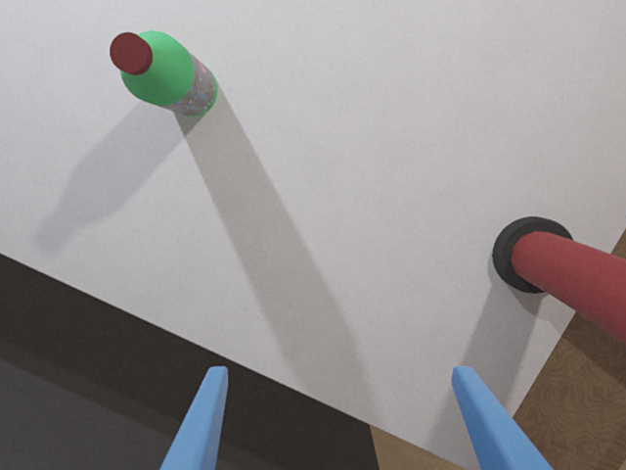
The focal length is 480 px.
whats the distance to the bottle at x=163, y=72 from the gripper fingers
Options: 14.0 inches | 8.6 inches
-> 14.0 inches
